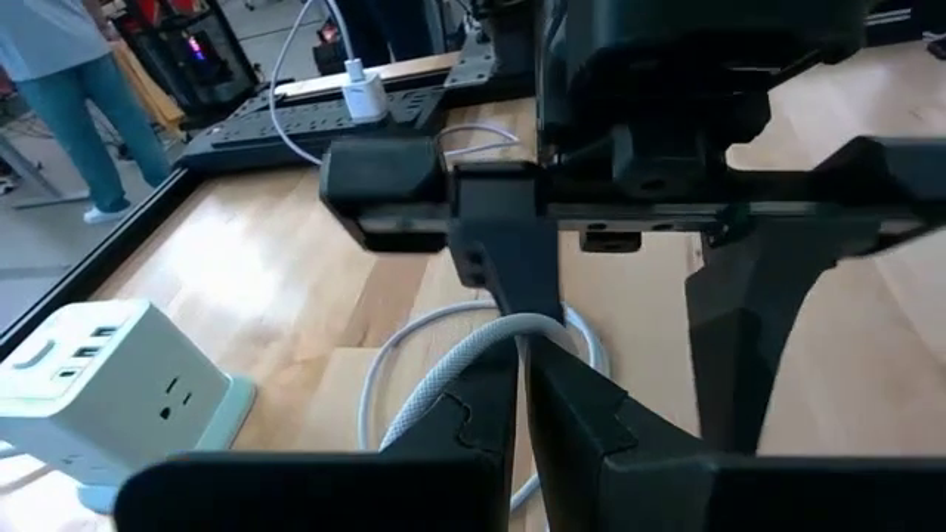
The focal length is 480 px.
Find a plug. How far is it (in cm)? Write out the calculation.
Pixel: (362, 89)
Edge pixels: (343, 97), (381, 84)
Apparent size = sqrt((381 - 343)^2 + (97 - 84)^2) = 40 px
True size: about 3.7 cm
Depth = focal length * true size / apparent size = 480 * 3.7 / 40 = 44.4 cm
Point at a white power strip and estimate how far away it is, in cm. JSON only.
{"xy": [120, 399], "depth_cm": 21.7}
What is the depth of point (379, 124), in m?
0.458
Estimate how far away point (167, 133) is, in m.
3.172
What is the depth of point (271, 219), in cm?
44.4
